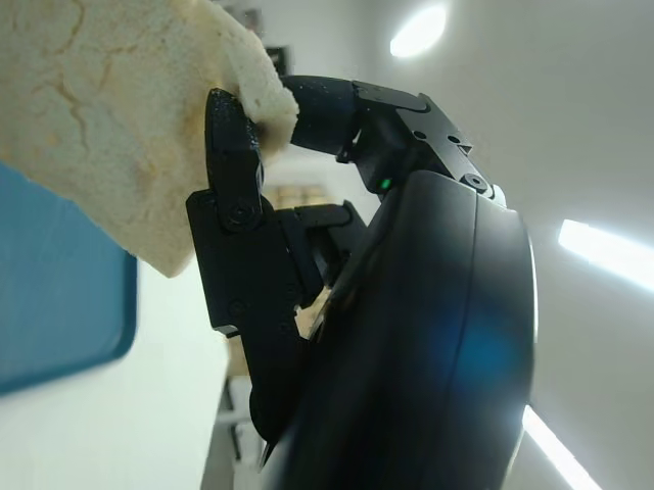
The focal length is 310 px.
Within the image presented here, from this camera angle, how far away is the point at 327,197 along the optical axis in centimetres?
365.5
